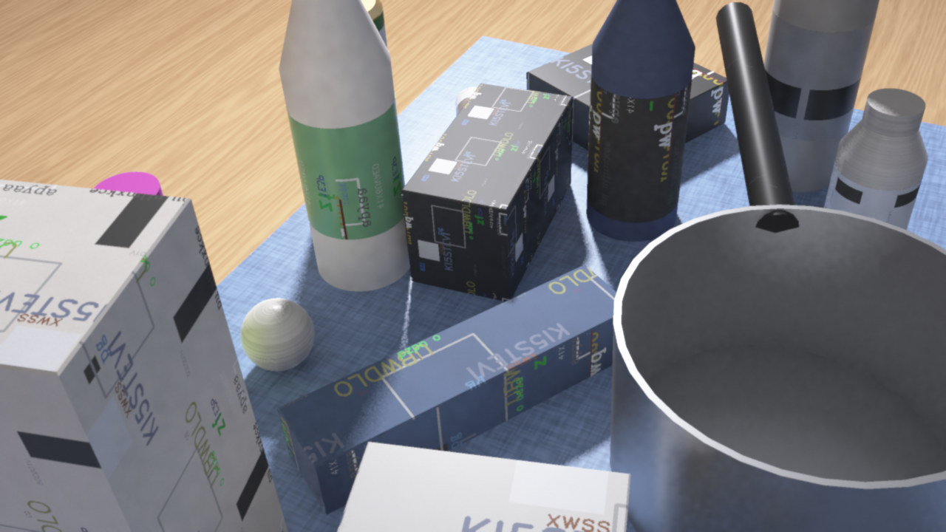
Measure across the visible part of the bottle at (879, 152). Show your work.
True span ≈ 4.6 cm
Edges: (840, 142), (925, 165)
Apparent span = √((925 − 840)² + (165 − 142)²) = 88 px
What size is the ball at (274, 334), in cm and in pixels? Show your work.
True span ≈ 3.8 cm
Edges: (241, 334), (314, 334)
Apparent span = 314 − 241 = 73 px
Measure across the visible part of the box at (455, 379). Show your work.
True span ≈ 5.5 cm
Edges: (434, 335), (482, 432)
Apparent span = √((482 − 434)² + (432 − 335)²) = 108 px
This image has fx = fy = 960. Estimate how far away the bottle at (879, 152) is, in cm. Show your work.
Depth = focal length × true span / apparent span = 960 × 4.6 / 88 = 50.2 cm
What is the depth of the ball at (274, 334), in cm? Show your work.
Depth = focal length × true span / apparent span = 960 × 3.8 / 73 = 50.0 cm
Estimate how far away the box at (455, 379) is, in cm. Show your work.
Depth = focal length × true span / apparent span = 960 × 5.5 / 108 = 48.9 cm
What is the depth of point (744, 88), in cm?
52.9
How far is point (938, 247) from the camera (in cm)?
44.1
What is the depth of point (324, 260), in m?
0.576
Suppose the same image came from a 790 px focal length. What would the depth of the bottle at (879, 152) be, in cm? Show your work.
Depth = focal length × true span / apparent span = 790 × 4.6 / 88 = 41.3 cm
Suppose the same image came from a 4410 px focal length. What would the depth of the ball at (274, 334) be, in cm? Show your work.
Depth = focal length × true span / apparent span = 4410 × 3.8 / 73 = 229.6 cm
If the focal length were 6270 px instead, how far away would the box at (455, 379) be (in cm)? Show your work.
Depth = focal length × true span / apparent span = 6270 × 5.5 / 108 = 319.3 cm
